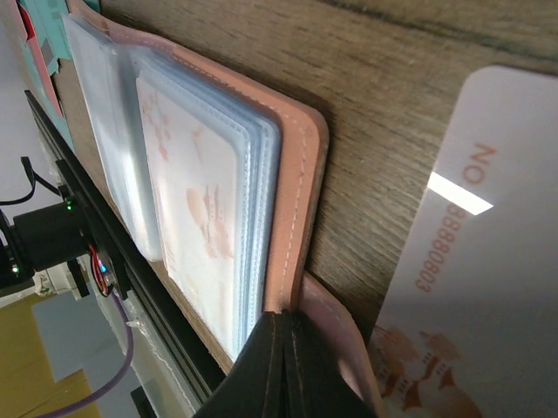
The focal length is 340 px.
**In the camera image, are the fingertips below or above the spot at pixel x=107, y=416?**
above

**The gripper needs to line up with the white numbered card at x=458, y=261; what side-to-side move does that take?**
1.0 in right

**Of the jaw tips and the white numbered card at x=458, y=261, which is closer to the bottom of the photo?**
the jaw tips

